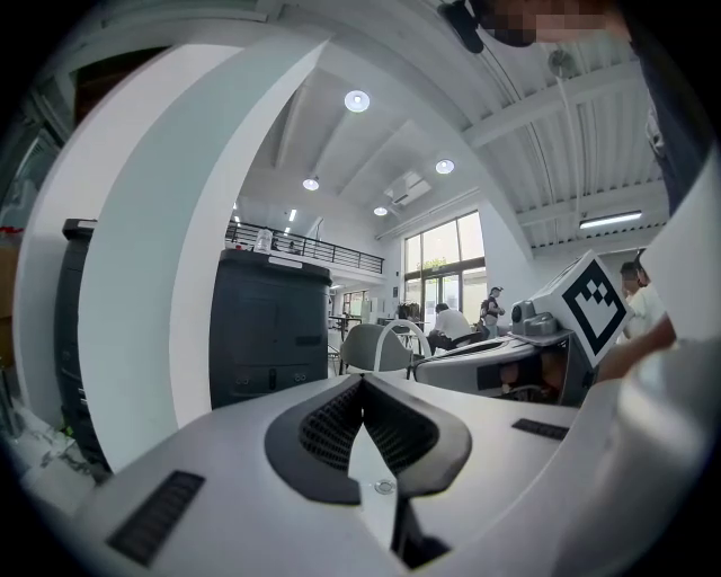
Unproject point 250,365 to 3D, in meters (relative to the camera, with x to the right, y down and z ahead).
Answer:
(-0.403, 0.278, 0.533)

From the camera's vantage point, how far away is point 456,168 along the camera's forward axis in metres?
4.066

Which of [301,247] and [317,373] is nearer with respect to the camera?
[317,373]

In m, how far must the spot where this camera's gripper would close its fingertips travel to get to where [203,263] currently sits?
0.381

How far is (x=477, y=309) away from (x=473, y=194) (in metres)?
3.412

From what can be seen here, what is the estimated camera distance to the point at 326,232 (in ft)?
19.857

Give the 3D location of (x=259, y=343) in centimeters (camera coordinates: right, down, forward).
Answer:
(-37.3, 19.7, 56.3)

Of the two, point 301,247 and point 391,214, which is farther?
point 391,214

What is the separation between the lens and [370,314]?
698.8 cm

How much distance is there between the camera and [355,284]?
286.14 inches

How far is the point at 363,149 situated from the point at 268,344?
18.088ft

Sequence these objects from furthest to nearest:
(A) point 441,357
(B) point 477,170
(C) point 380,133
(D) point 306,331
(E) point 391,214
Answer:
(E) point 391,214, (C) point 380,133, (B) point 477,170, (D) point 306,331, (A) point 441,357

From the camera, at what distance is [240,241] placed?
471.4 cm

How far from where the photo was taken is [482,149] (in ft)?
3.843

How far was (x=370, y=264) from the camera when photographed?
7025mm

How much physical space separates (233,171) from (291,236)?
6111 millimetres

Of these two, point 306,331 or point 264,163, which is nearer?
point 306,331

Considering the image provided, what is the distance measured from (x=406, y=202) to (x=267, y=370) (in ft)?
21.760

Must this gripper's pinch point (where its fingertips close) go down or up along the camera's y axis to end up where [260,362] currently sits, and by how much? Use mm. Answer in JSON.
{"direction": "down", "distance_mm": 216}

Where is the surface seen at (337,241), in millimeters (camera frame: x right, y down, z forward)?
(-874, -1837, 6286)

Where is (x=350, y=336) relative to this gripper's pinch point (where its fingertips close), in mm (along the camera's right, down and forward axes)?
(-63, 216, 858)

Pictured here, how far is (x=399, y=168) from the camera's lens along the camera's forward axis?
458.8 cm

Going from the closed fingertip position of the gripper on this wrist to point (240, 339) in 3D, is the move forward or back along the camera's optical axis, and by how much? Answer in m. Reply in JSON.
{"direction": "forward", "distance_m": 0.416}

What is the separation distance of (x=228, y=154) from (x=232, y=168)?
0.062 meters

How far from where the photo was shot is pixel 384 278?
23.724 ft

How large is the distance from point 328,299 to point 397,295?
603.9 cm

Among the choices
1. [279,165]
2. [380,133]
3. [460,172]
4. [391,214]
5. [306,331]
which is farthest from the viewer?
[391,214]
